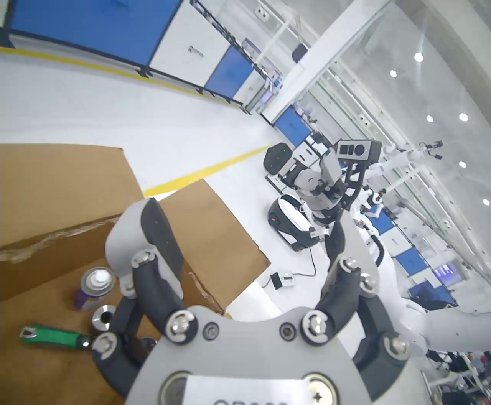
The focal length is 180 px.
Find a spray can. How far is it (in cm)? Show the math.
Pixel: (98, 282)
Opposite edges: (81, 278), (102, 297)
Size in the image = √((102 − 81)² + (297 − 278)²) = 28 px
Physical size ≈ 4.1 cm
Depth = focal length × physical size / size in the image = 180 × 4.1 / 28 = 26.4 cm
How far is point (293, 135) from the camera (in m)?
5.759
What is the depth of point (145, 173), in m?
1.388
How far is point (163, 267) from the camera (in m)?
0.082
